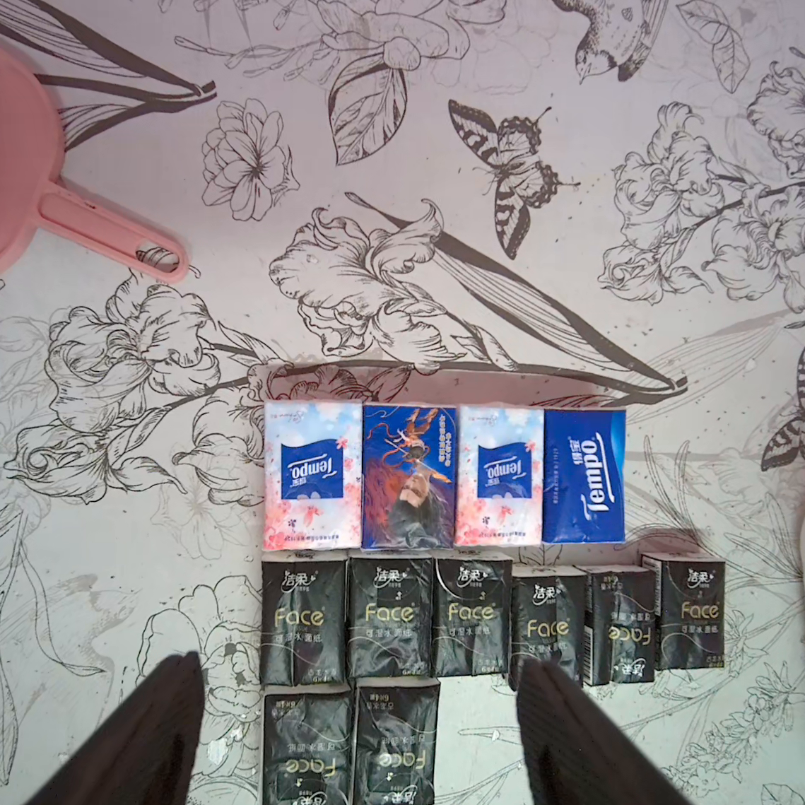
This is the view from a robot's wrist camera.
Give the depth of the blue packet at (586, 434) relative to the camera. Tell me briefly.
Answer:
Approximately 27.2 centimetres.
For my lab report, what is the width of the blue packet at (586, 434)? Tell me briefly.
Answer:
About 4.7 centimetres across.
